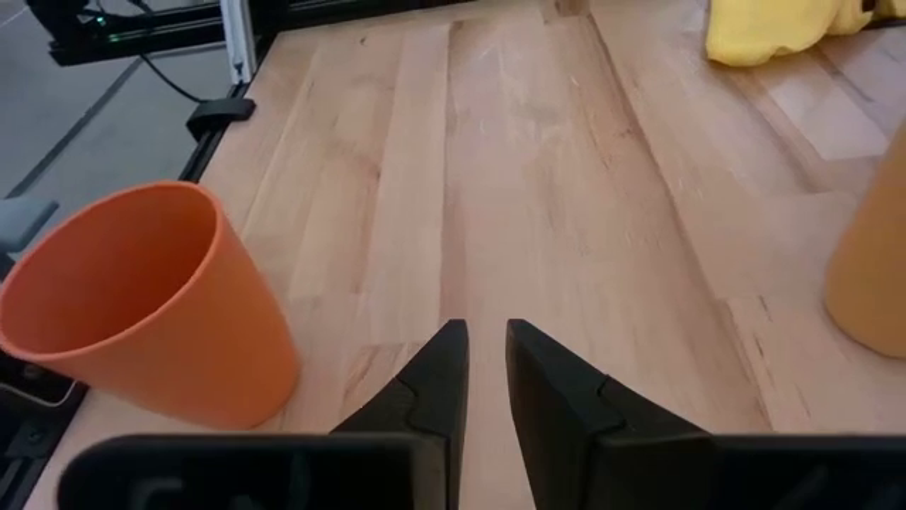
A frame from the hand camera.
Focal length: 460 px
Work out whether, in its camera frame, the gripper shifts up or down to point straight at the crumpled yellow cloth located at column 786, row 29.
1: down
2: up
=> 2
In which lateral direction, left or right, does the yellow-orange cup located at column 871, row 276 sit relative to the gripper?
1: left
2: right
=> 2
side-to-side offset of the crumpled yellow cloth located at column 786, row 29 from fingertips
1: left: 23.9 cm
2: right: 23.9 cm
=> 2
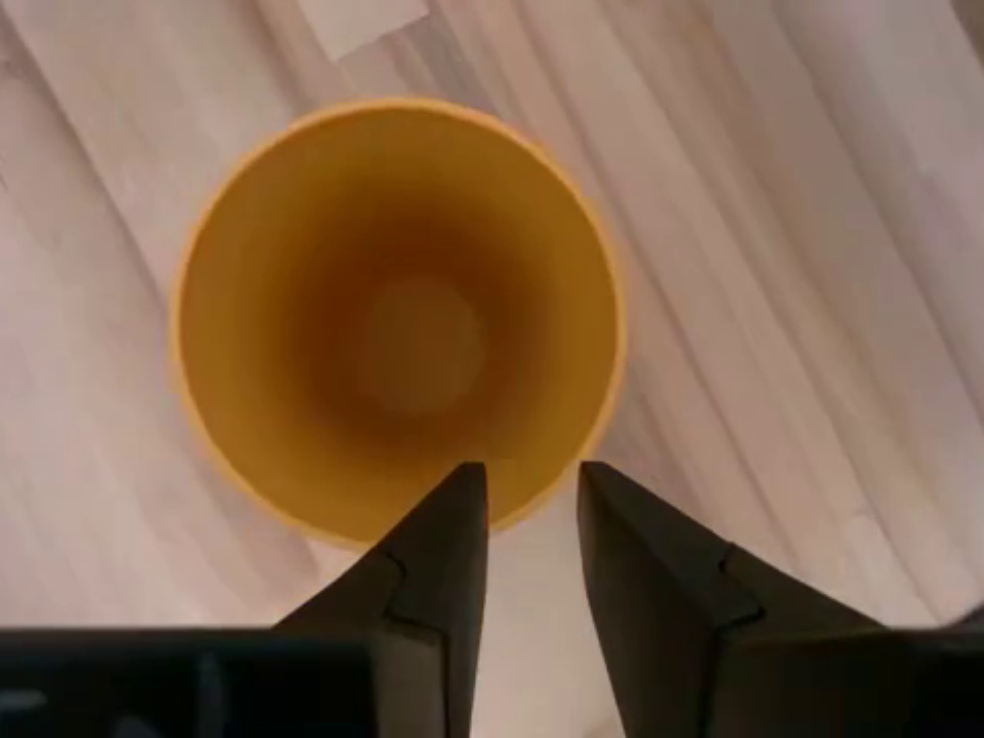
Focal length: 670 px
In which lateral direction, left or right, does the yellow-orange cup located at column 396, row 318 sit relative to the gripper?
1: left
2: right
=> 1
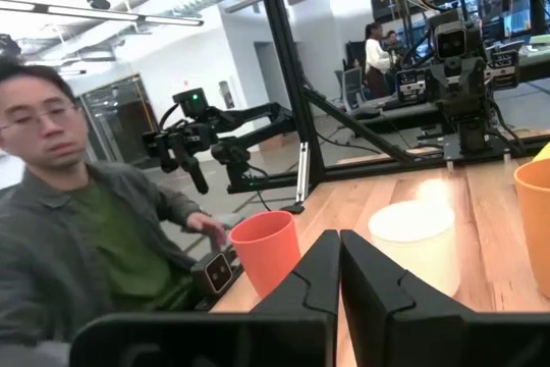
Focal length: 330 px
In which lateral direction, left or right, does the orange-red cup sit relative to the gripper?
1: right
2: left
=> 2
